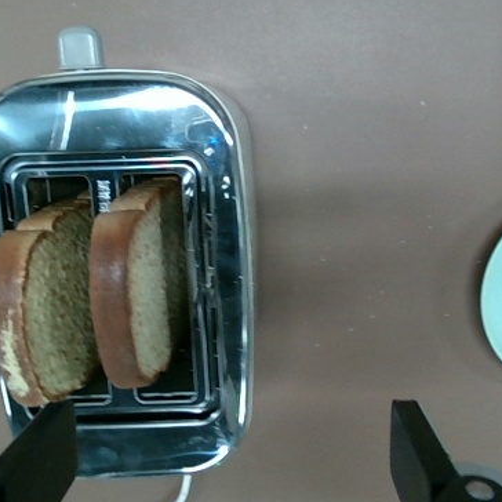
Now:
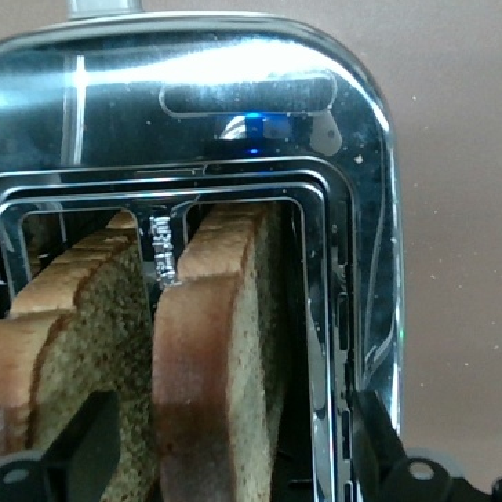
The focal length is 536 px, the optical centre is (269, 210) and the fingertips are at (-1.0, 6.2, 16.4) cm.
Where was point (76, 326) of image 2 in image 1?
[52, 240]
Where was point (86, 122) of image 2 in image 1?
[64, 126]
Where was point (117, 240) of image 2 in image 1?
[81, 202]
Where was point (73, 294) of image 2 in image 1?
[52, 222]
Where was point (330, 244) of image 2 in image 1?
[200, 201]
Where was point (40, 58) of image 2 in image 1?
[41, 92]
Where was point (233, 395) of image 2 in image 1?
[133, 269]
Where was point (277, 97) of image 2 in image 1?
[168, 116]
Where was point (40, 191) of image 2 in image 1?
[36, 165]
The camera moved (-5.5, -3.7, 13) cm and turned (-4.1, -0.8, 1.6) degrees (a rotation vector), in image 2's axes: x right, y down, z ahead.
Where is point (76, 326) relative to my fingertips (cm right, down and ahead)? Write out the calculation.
In image 1: (52, 240)
Lens distortion: small
Without the rotation = (52, 240) rotated by (4.1, 0.8, -1.6) degrees = (61, 207)
Parallax in y = 207 − 326 = -119 px
Pixels from centre = 207 − 210 = -3 px
Depth = (focal length × move down − pixels from centre × move ahead) ÷ parallax = (536 × (-3.7) − (-3) × 13) ÷ (-119) = (-1983.2 − (-39)) ÷ (-119) = -1944.2 ÷ (-119) = 16.3 cm
Right of the camera = (x − centre x) × depth ÷ focal length = (76 − 269) × 16.3 ÷ 536 = -5.9 cm
Down from the camera = (y − centre y) × depth ÷ focal length = (326 − 210) × 16.3 ÷ 536 = 3.5 cm
Offset = (right, down, depth) − fingertips = (-5.9, 3.5, 16.3) − (-1.0, 6.2, 16.4) = (-4.9, -2.7, -0.1) cm
Between the fingers? no
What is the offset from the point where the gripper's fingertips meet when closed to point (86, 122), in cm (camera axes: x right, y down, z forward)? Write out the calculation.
In image 1: (64, 126)
Lens distortion: small
Without the rotation = (64, 126) rotated by (4.1, 0.8, -1.6) degrees = (67, 92)
Parallax in y = 92 − 122 = -30 px
Pixels from centre = 92 − 210 = -118 px
Depth = (focal length × move down − pixels from centre × move ahead) ÷ parallax = (536 × (-3.7) − (-118) × 13) ÷ (-30) = (-1983.2 − (-1534)) ÷ (-30) = -449.2 ÷ (-30) = 15.0 cm
Right of the camera = (x − centre x) × depth ÷ focal length = (86 − 269) × 15.0 ÷ 536 = -5.1 cm
Down from the camera = (y − centre y) × depth ÷ focal length = (122 − 210) × 15.0 ÷ 536 = -2.5 cm
Offset = (right, down, depth) − fingertips = (-5.1, -2.5, 15.0) − (-1.0, 6.2, 16.4) = (-4.1, -8.7, -1.4) cm
Between the fingers? no
